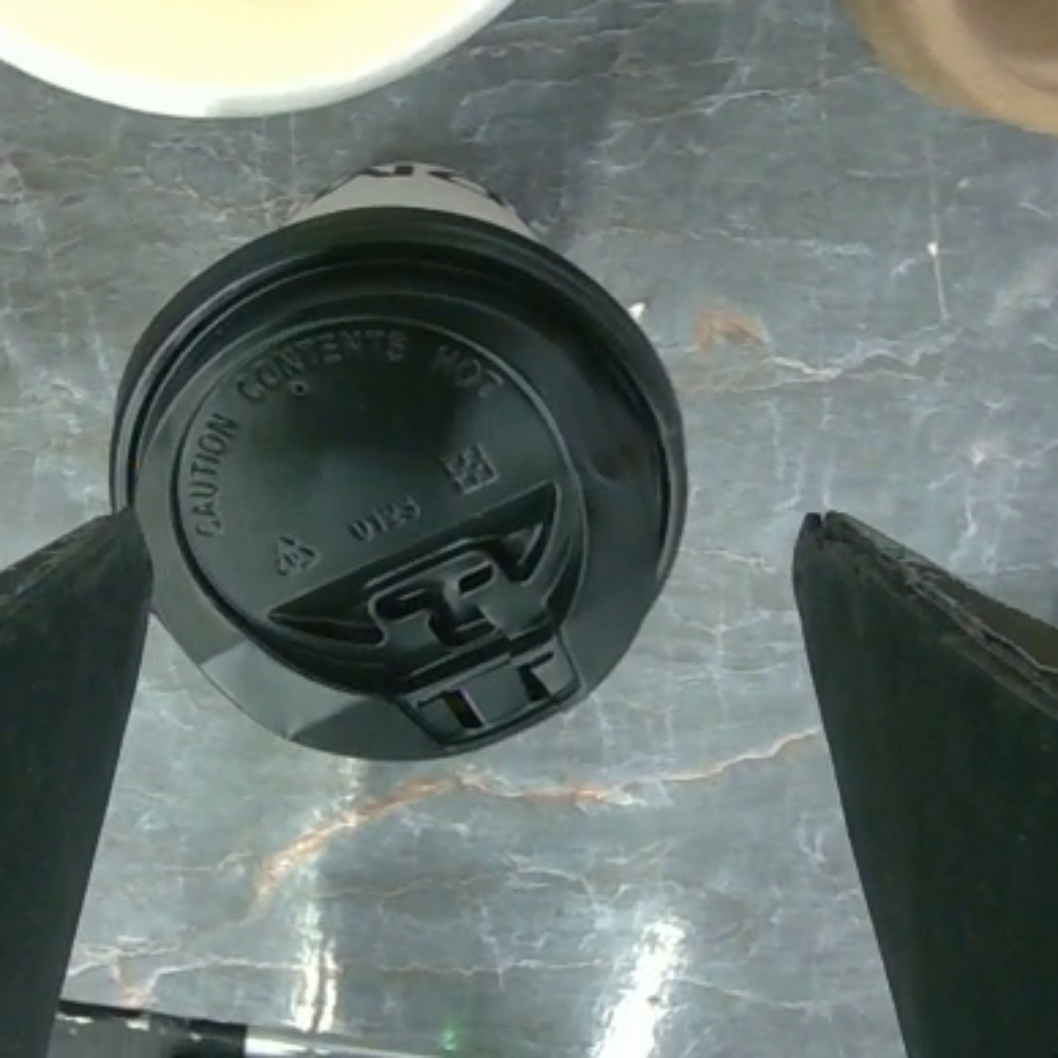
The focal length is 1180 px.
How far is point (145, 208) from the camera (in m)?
0.273
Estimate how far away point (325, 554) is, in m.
0.175
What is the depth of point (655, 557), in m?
0.177
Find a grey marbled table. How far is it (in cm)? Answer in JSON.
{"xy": [969, 377], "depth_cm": 29.9}
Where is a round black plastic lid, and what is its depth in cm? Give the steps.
Location: (396, 481)
Opposite edges: (255, 241), (549, 717)
Size in the image = √((549 - 255)² + (717 - 241)²) = 559 px
Actual size ≈ 8.7 cm
Distance = focal length × actual size / size in the image = 1180 × 8.7 / 559 = 18.4 cm
